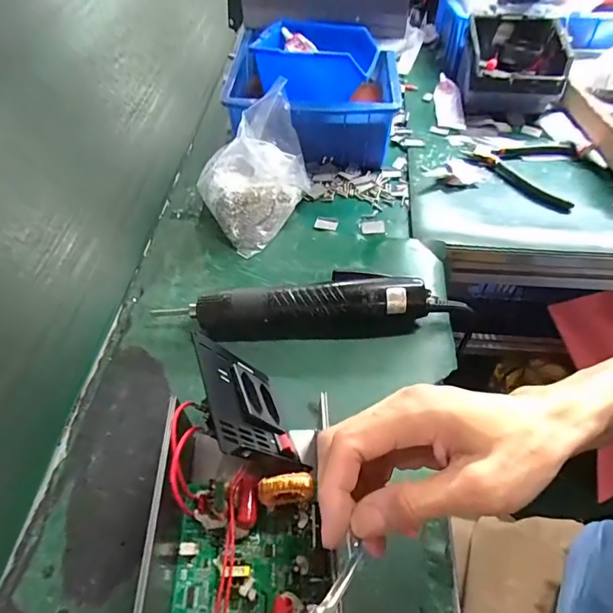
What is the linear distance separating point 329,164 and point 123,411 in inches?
14.06

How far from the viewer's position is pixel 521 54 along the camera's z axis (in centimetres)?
53.1

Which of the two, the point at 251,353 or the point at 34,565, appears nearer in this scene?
the point at 34,565

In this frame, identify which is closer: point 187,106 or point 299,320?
point 299,320

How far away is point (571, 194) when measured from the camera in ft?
1.617

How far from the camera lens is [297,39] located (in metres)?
0.507

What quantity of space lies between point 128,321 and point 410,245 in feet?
0.927

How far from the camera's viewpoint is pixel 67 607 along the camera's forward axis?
0.860 ft

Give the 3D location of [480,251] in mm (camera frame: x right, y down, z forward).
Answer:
(180, -57, 450)

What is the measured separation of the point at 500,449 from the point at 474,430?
15 millimetres

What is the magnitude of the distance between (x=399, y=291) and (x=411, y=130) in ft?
0.989

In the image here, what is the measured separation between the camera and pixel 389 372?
1.197 ft

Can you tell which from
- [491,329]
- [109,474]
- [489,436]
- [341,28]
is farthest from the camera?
[491,329]

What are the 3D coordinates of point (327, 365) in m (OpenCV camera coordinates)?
(0.017, 0.049, 0.363)

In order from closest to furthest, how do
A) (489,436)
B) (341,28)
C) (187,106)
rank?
(489,436), (341,28), (187,106)

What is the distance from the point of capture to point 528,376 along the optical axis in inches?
42.07

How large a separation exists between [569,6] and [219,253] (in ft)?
1.975

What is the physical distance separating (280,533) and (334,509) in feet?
0.316

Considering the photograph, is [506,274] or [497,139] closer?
[506,274]

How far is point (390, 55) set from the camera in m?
0.521

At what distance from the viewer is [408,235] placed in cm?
45.4

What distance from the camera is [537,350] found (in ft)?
3.518

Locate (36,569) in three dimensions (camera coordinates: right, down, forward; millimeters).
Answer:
(-171, 166, 275)
